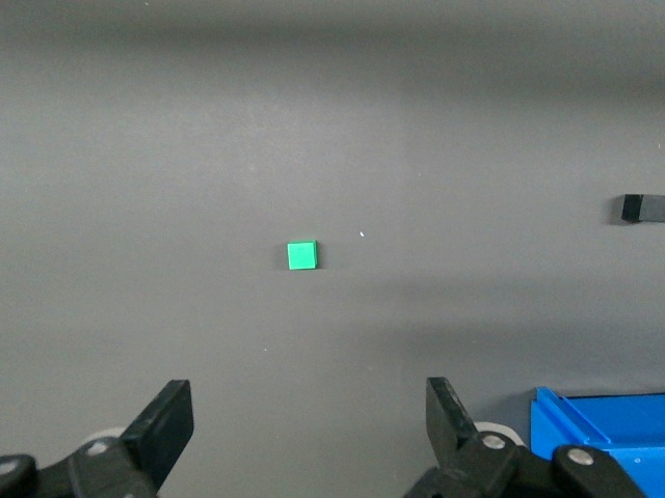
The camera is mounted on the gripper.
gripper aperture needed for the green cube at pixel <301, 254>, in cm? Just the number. 4.3
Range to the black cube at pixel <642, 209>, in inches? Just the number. 21.2
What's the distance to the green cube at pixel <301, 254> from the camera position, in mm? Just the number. 557
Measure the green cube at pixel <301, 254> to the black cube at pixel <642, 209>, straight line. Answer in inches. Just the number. 18.3
